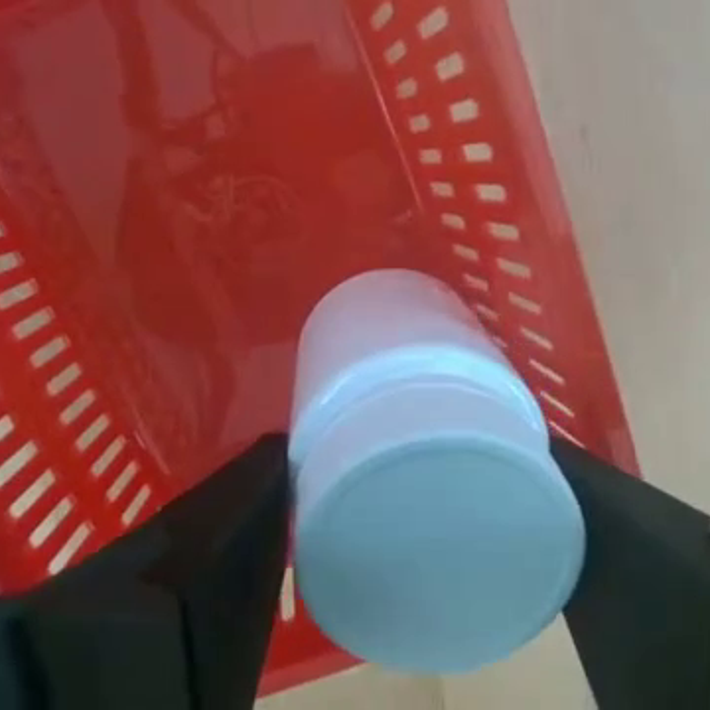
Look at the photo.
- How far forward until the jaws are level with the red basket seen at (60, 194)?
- Around 45 millimetres
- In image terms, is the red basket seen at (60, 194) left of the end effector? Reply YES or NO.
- YES
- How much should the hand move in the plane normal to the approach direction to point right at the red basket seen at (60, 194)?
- Left 73 millimetres / up 40 millimetres
